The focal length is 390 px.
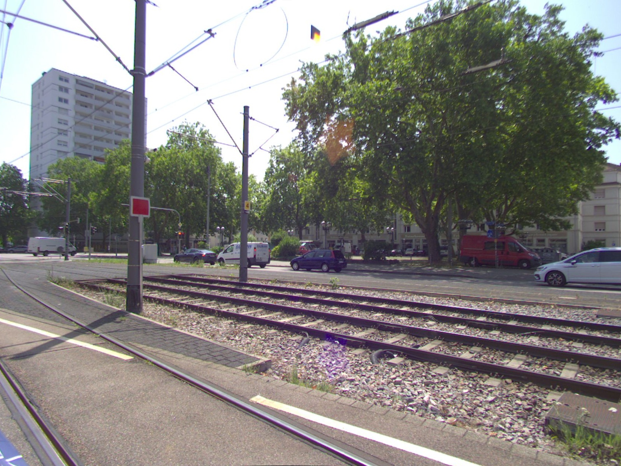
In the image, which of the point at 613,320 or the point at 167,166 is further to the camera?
the point at 167,166

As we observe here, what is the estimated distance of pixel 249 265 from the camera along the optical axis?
28.8 m

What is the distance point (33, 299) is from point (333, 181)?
26.9 m

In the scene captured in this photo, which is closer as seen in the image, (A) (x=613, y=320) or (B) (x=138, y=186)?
(A) (x=613, y=320)

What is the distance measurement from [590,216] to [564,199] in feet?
125

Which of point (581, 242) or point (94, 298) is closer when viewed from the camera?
point (94, 298)

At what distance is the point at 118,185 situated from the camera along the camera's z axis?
60.0 metres

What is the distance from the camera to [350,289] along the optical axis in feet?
46.0

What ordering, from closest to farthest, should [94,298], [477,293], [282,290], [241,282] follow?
[94,298]
[477,293]
[282,290]
[241,282]

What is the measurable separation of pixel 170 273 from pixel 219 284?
14.1ft

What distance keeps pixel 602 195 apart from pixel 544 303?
80.2m

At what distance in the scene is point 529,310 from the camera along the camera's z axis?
10.0 m

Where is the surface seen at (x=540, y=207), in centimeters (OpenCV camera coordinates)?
(2698, -287, 4715)

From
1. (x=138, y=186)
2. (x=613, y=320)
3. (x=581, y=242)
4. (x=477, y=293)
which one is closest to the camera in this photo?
(x=613, y=320)

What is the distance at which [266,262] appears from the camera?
29457mm

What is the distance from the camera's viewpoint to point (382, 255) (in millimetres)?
33017

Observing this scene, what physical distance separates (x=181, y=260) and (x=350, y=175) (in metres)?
17.3

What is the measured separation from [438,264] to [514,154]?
1182 centimetres

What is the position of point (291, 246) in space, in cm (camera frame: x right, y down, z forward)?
(-201, 131, 3962)

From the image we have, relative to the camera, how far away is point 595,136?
1258 inches

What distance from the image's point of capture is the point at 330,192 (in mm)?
33562

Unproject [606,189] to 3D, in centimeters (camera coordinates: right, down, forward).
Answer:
(5404, -775, 7418)

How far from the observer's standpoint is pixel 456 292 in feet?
39.6
